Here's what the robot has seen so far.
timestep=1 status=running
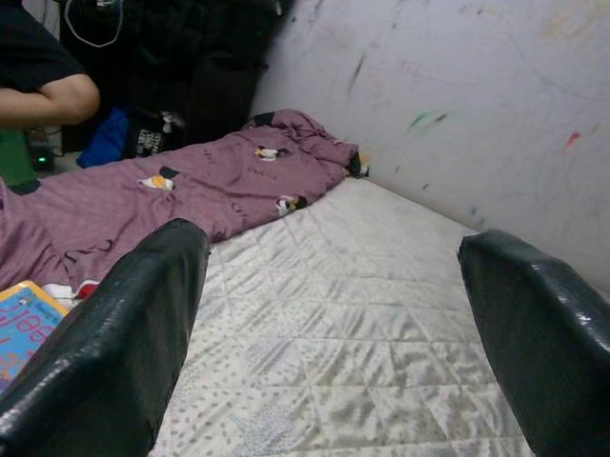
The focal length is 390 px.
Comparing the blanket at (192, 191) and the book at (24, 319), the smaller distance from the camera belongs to the book.
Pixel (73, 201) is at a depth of 77 cm.
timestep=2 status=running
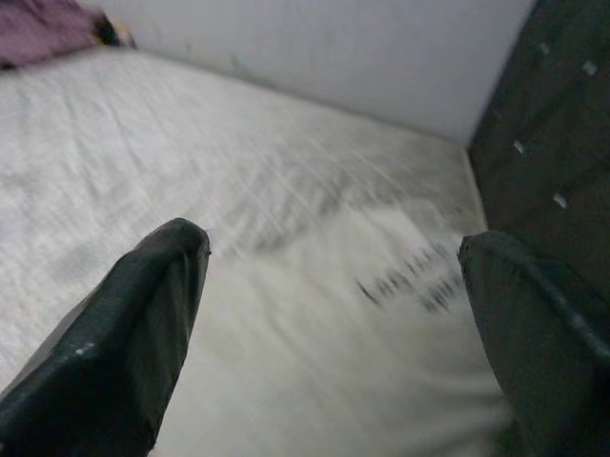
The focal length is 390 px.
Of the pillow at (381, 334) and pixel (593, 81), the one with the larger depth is pixel (593, 81).
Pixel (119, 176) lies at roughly 73 cm from the camera.
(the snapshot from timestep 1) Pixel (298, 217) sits 102 cm from the camera.
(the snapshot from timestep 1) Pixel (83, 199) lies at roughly 79 cm from the camera.
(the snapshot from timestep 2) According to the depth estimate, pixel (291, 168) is 88 cm from the camera.
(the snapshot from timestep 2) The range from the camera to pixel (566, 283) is 7 cm.
